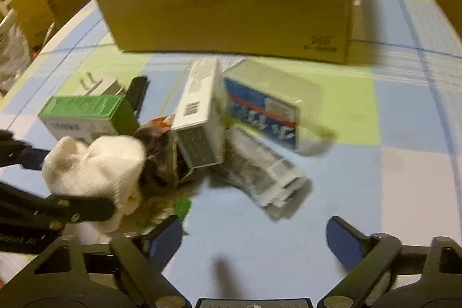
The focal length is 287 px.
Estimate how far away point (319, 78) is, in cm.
30.6
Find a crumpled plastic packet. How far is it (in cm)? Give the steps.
Position in the image: (265, 178)
Opposite edges: (226, 146), (299, 205)
Size in the image = √((299 - 226)² + (205 - 146)²) = 94 px
True size ≈ 7.5 cm
Depth = focal length × true size / size in the image = 287 × 7.5 / 94 = 22.9 cm
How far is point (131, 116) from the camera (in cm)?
25.4
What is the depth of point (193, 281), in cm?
19.2
